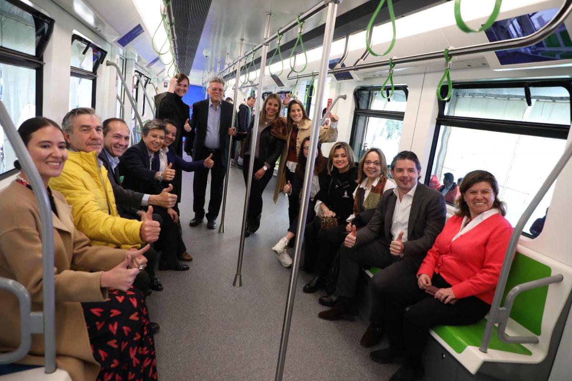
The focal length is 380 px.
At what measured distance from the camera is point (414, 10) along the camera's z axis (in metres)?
3.04

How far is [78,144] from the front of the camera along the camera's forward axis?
227 cm

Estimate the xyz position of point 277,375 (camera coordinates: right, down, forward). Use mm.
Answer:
(-45, 1003, 2045)

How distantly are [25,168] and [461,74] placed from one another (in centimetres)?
364

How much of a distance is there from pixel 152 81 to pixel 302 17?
13.2 m

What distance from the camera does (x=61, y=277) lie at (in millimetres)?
1455

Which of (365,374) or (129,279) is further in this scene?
(365,374)

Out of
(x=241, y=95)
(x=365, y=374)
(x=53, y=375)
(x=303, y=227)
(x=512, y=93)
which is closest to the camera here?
(x=53, y=375)

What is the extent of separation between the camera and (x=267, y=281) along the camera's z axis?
11.7ft

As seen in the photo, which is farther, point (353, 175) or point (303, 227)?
point (353, 175)

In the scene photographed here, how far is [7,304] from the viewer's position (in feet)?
4.60

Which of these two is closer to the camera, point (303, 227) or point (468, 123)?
point (303, 227)

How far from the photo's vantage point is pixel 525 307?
92.4 inches

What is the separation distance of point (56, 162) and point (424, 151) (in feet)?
11.7

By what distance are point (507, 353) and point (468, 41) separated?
2.29 m

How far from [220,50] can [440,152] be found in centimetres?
503

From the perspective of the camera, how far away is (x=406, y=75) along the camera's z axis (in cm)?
448

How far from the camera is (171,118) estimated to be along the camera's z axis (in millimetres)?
4477

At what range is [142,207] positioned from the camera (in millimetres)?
3275

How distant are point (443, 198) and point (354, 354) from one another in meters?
1.34

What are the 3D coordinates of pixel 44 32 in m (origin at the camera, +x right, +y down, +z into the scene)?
(-2.05, -1.34, 3.20)

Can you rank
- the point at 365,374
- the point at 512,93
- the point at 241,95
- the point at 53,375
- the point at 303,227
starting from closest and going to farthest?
the point at 53,375
the point at 303,227
the point at 365,374
the point at 512,93
the point at 241,95

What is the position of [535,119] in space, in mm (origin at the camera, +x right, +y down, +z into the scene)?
(1999, -572, 3031)
